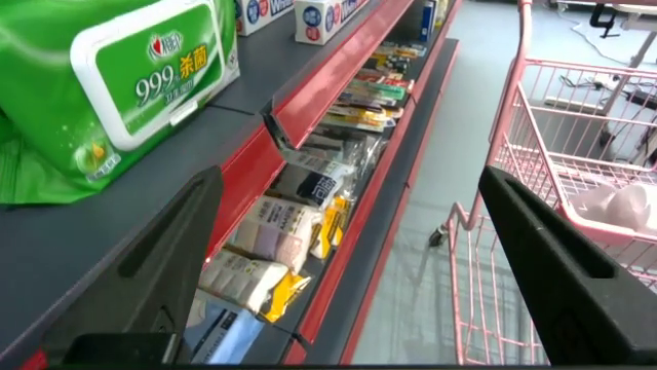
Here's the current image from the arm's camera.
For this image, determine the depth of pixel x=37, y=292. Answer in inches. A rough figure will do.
about 7 in
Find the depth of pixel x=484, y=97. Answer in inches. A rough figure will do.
about 79 in
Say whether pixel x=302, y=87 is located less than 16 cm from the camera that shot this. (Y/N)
N
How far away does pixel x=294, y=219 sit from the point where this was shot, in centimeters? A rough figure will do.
about 63 cm
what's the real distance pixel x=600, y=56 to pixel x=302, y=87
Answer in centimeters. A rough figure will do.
about 307 cm
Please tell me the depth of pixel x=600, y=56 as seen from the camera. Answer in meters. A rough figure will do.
about 2.44 m
